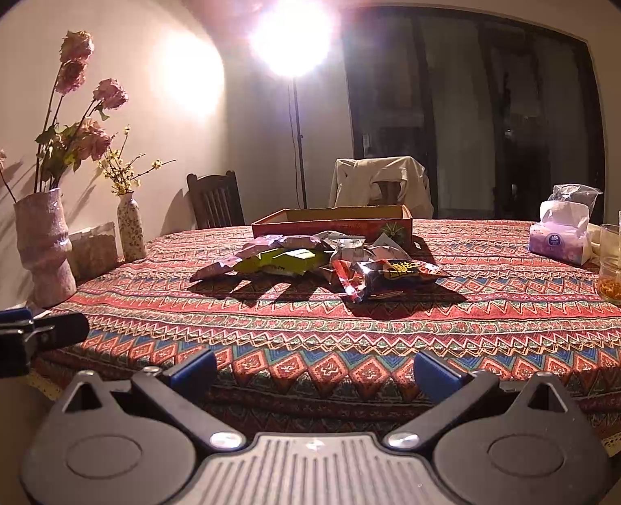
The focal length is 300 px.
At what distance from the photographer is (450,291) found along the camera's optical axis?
0.38m

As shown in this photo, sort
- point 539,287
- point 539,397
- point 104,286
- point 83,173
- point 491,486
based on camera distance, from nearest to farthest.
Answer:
point 491,486 < point 539,397 < point 539,287 < point 104,286 < point 83,173

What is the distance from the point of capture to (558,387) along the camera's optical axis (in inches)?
2.25

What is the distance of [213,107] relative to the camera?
1.36 meters

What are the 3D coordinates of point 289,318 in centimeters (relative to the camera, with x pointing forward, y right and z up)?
(35.4, -2.5, -7.9)

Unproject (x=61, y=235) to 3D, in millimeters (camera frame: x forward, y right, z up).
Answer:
(481, -528, 51)

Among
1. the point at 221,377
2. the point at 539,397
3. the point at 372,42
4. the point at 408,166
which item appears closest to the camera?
the point at 539,397

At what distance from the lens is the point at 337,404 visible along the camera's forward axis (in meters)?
0.23

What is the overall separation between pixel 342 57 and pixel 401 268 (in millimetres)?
2171

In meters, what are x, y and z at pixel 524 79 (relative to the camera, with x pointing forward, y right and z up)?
(1.726, 1.750, 1.499)

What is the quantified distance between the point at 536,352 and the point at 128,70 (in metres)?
1.27

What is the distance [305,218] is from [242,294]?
1.395 feet

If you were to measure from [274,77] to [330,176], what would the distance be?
2.804 feet

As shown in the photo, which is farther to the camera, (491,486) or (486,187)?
(486,187)

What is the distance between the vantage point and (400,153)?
2155 millimetres

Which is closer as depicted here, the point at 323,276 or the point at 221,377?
the point at 221,377

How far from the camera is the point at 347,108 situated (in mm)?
2065

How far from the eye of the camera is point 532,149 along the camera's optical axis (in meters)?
1.87

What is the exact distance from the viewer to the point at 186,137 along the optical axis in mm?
1167

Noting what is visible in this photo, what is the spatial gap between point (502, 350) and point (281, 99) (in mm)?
2102

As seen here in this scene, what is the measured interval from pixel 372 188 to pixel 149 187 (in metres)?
1.08

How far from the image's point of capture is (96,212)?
2.386 feet

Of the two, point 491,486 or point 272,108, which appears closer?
point 491,486
